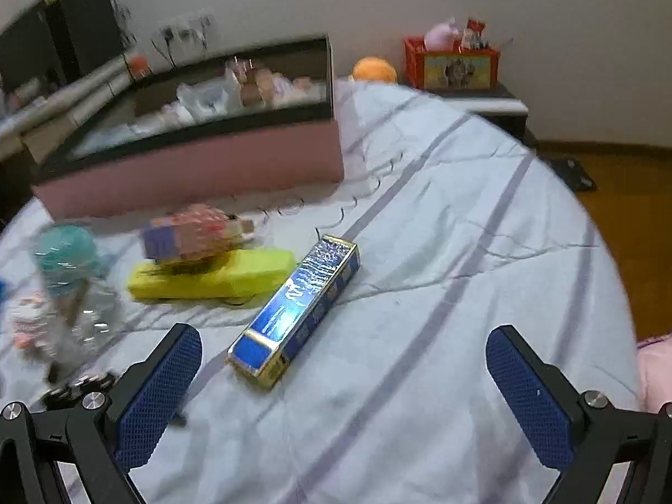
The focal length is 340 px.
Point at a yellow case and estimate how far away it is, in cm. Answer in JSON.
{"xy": [238, 272], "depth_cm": 16.1}
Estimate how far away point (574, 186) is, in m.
1.245
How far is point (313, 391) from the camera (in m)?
0.125
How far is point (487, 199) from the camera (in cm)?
19.6
